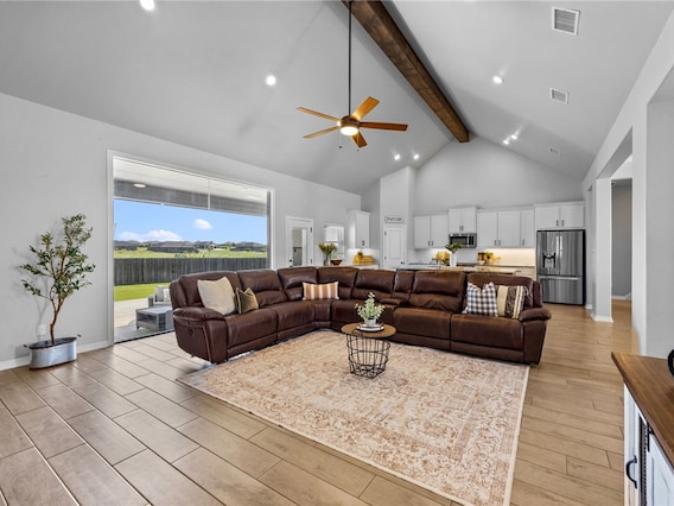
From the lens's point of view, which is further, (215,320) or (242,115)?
(242,115)

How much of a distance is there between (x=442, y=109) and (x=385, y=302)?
421cm

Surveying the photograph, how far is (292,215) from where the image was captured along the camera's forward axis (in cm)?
732

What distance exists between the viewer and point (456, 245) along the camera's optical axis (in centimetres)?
787

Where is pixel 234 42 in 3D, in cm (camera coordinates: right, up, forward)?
(-127, 262, 402)

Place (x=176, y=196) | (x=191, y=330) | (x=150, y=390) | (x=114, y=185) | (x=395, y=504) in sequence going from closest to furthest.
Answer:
(x=395, y=504)
(x=150, y=390)
(x=191, y=330)
(x=114, y=185)
(x=176, y=196)

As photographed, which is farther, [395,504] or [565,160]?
[565,160]

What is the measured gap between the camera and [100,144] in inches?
172

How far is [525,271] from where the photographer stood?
7.47 meters

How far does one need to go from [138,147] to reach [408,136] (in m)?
5.46

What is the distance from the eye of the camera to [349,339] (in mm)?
3454

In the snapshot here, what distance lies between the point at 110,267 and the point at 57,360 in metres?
1.24

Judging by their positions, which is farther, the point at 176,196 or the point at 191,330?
the point at 176,196

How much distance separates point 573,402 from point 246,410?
2784 mm

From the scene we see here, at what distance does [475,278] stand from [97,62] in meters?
5.28

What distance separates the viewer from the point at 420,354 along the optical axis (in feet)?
12.6

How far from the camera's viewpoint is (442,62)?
15.5 feet

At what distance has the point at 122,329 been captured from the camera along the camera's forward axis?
5418 millimetres

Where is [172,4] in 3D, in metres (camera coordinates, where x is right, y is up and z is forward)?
(-1.71, 2.59, 3.39)

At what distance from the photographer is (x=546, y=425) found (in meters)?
2.33

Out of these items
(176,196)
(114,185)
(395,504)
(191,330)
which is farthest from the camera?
(176,196)

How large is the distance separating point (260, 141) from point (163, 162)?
5.43 ft

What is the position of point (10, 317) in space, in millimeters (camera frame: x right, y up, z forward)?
(-3647, -723, 3718)
